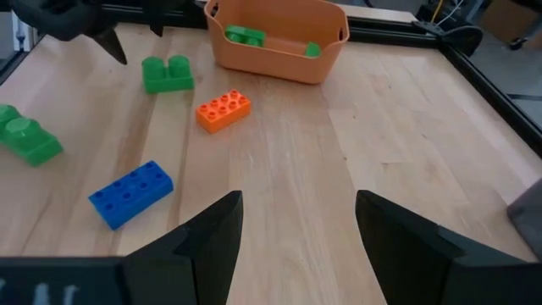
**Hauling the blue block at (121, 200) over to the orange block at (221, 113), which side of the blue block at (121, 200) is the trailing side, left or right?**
Left

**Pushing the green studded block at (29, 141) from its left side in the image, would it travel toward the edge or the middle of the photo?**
The middle

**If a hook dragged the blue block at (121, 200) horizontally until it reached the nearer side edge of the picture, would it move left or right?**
Left

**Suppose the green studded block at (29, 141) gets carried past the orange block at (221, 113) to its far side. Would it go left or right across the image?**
Right

